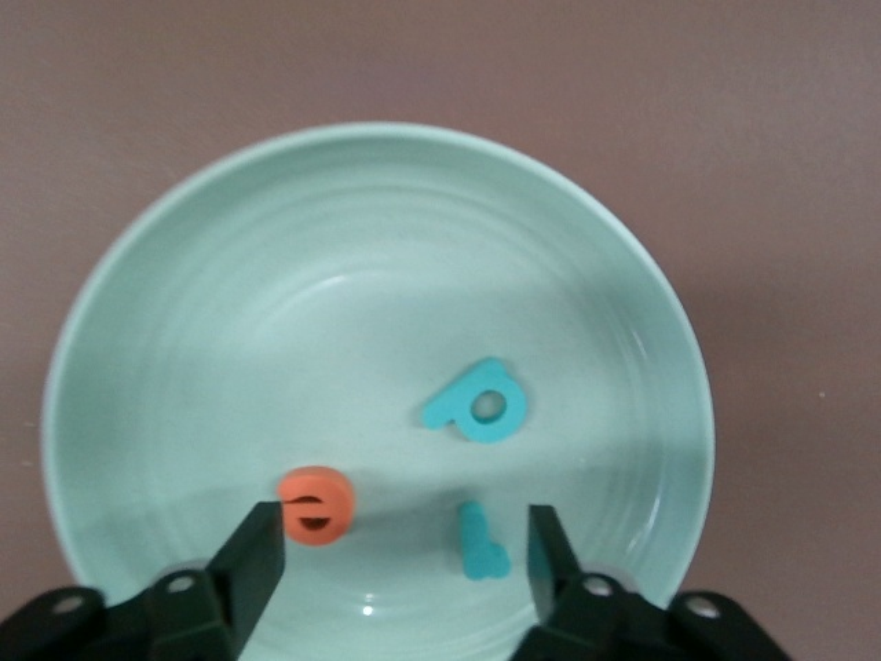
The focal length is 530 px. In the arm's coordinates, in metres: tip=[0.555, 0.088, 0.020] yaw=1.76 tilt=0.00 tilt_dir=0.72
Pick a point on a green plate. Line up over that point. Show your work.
Green plate: at (373, 179)
Where the gripper would land: (412, 497)
Error right in the picture ~ -0.009 m
Error up in the picture ~ 0.106 m
Picture right, in the arm's axes = (cos(yaw), sin(yaw)) = (cos(1.76), sin(1.76)) = (-0.188, 0.982)
Picture up, in the arm's axes = (-sin(yaw), cos(yaw)) = (-0.982, -0.188)
Move = error right * picture right + error up * picture up = -0.009 * (-0.188, 0.982) + 0.106 * (-0.982, -0.188) = (-0.102, -0.029) m
New position = tip + move = (0.555, 0.088) + (-0.102, -0.029) = (0.453, 0.059) m
Distance to move = sqrt((-0.102)**2 + (-0.029)**2) = 0.106 m
Lined up to begin with (within 0.02 m)? 0.106 >= 0.02, so no
